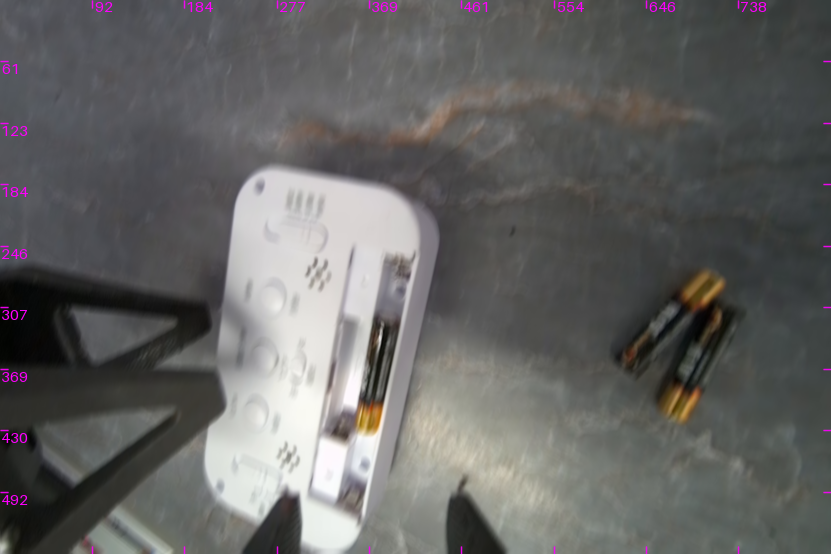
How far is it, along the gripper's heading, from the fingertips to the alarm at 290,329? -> 6.1 centimetres.
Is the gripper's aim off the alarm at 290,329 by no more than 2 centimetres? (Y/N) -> N.
